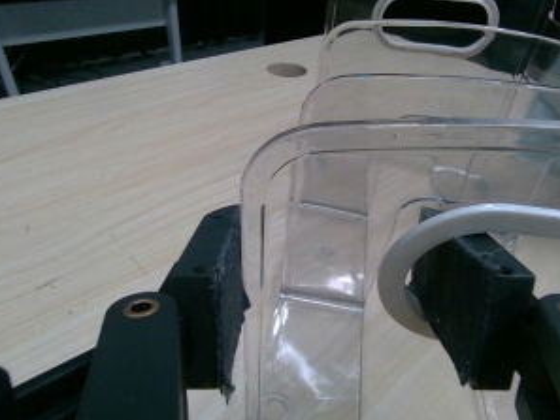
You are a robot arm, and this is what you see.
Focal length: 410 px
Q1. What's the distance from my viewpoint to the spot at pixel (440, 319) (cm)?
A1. 9 centimetres

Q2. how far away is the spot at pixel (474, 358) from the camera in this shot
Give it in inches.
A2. 3 inches

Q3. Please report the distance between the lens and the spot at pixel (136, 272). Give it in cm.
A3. 24 centimetres

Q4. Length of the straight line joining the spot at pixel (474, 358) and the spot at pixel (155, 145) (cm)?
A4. 32 centimetres

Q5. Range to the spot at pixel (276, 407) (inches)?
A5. 7 inches

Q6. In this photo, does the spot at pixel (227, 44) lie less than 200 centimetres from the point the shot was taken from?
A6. no

